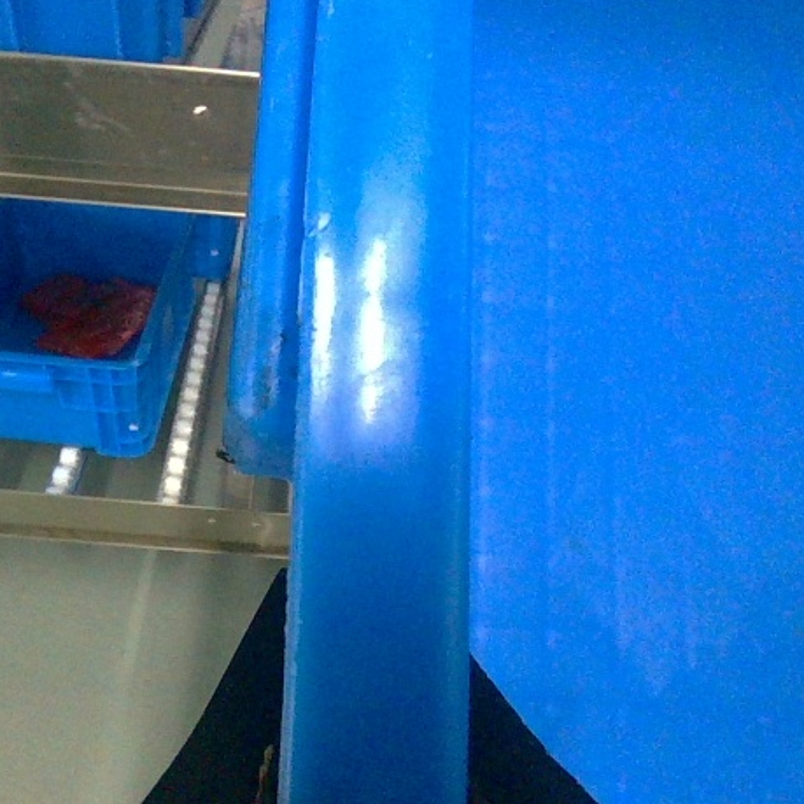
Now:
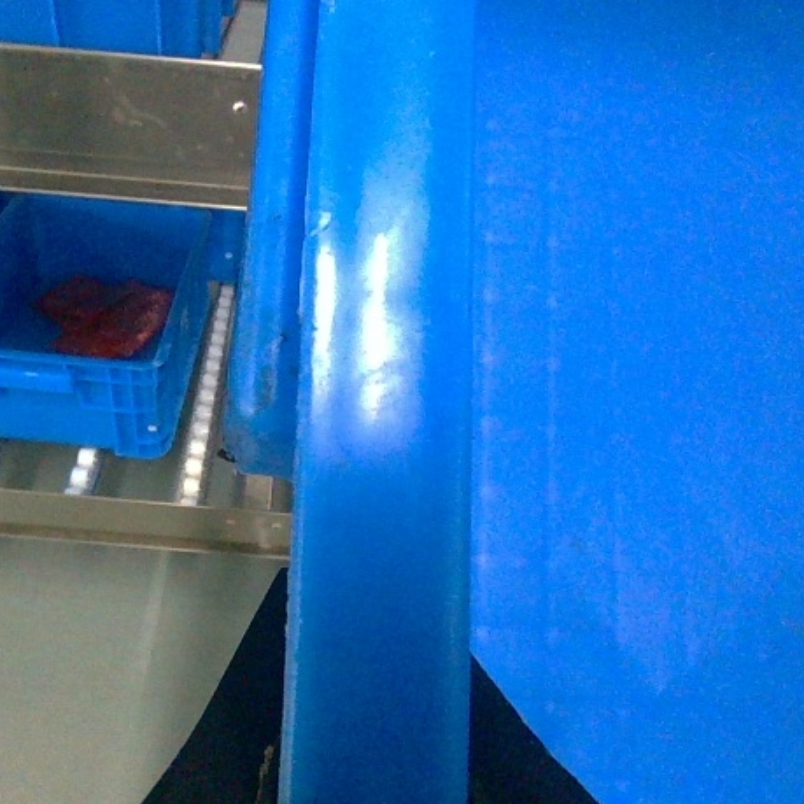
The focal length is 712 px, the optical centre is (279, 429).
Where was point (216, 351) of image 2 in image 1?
[201, 349]
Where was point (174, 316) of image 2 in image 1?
[155, 314]
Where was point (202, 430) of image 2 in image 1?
[185, 428]
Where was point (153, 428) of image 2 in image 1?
[134, 427]
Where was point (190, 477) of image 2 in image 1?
[172, 475]
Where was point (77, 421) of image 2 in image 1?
[59, 420]
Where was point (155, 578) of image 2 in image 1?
[142, 577]
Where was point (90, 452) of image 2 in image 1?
[72, 451]
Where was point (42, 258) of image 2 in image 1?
[26, 256]
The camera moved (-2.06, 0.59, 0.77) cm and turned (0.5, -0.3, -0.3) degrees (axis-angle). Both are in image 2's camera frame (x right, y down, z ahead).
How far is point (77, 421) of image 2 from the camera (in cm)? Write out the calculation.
Same point in image 1: (59, 420)
Lens distortion: small
Corrected for the turn = (59, 420) rotated by (-0.5, 0.3, 0.3) degrees = (63, 425)
Parallax in x = 63 - 77 = -14 px
Pixels from centre = 63 - 279 = -216 px
Depth = (focal length * move right - pixels from centre * move ahead) / parallax = (712 * (-2.06) - (-216) * 0.77) / (-14) = (-1466.72 - (-166.32)) / (-14) = -1300.4 / (-14) = 92.9 cm
